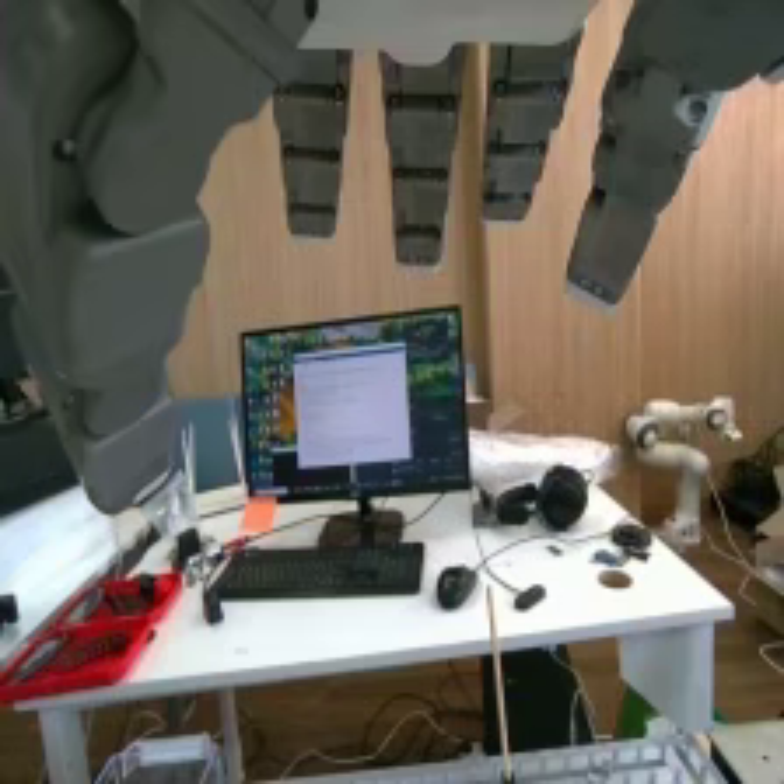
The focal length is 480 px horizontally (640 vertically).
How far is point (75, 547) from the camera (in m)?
1.204
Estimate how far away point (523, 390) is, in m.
2.651
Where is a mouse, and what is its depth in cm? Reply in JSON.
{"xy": [456, 582], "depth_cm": 88.2}
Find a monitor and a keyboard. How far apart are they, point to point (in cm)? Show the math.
Monitor: at (372, 407), depth ≈ 113.4 cm
Keyboard: at (337, 572), depth ≈ 99.3 cm
Offset across the image ≈ 26.1 cm
Depth offset = 113.4 − 99.3 = 14.1 cm
Straight-line distance = √(offset across the image² + depth offset²) = √(26.1² + 14.1²) = 29.7 cm
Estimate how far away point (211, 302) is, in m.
2.759
